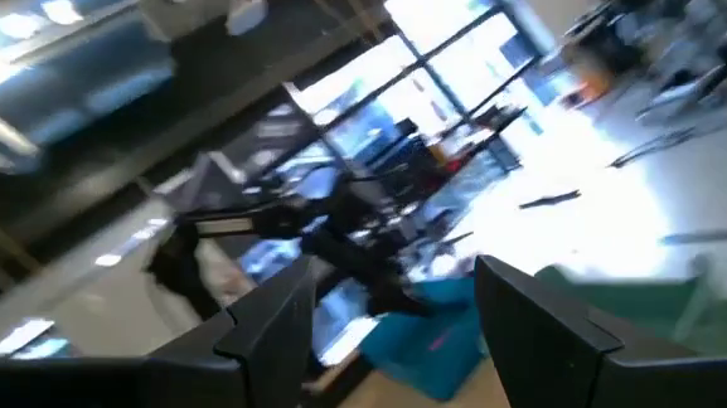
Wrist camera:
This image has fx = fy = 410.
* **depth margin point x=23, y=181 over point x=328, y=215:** 2.2 m
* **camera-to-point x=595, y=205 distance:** 2.7 m
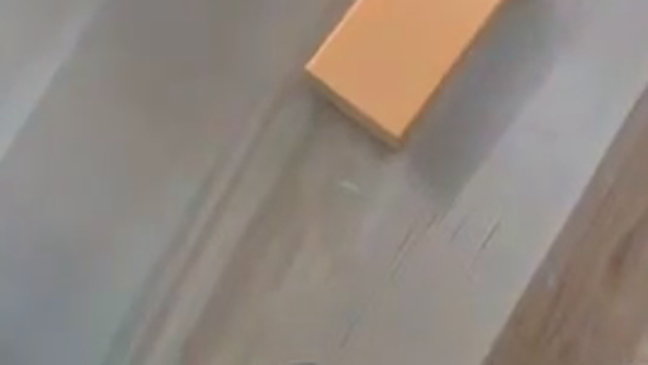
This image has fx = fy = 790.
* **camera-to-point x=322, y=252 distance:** 0.2 m
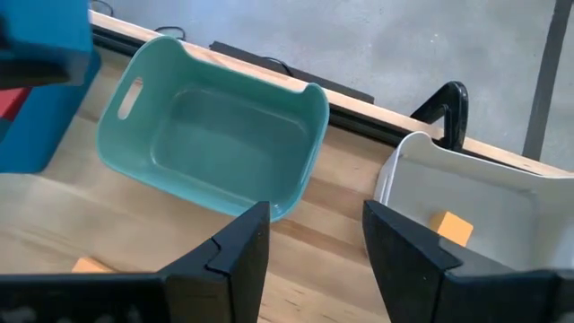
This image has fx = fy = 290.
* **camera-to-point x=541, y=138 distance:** 1.3 m
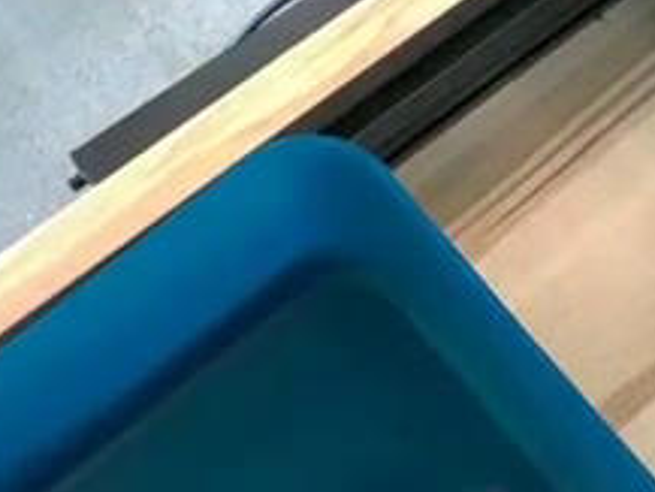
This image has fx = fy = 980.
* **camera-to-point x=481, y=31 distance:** 0.3 m
